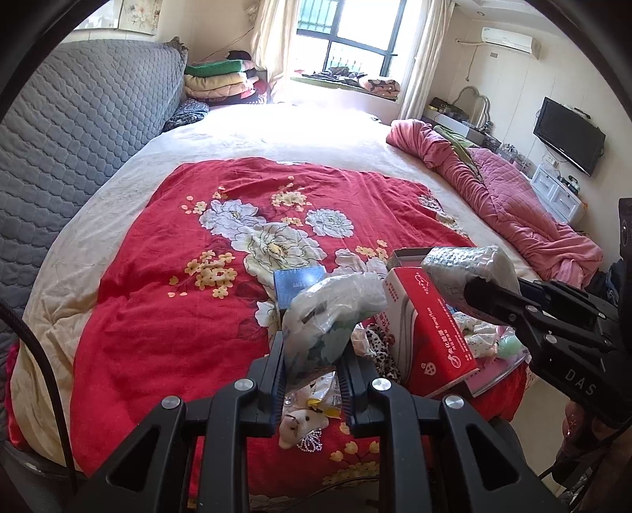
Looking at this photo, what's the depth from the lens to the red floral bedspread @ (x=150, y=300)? roughly 31.5 cm
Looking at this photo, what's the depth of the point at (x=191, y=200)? roughly 49.5 cm
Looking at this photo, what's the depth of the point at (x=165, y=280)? roughly 34.9 cm
